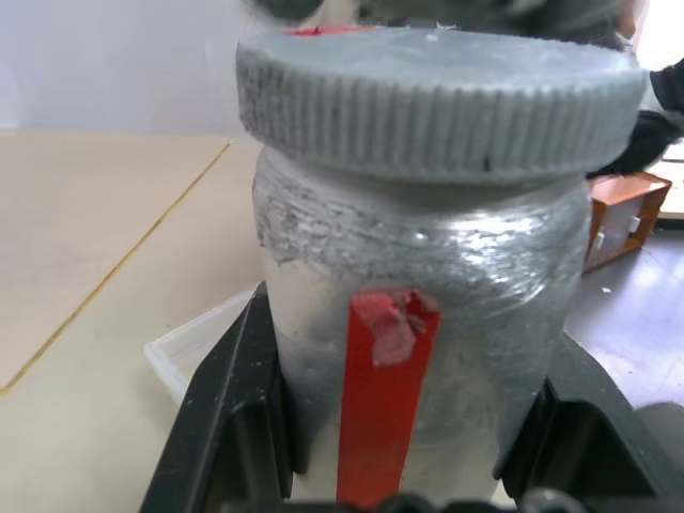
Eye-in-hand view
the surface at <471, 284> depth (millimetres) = 52
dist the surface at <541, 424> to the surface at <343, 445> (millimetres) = 30
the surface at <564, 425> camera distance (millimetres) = 61
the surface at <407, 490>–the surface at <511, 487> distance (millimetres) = 18
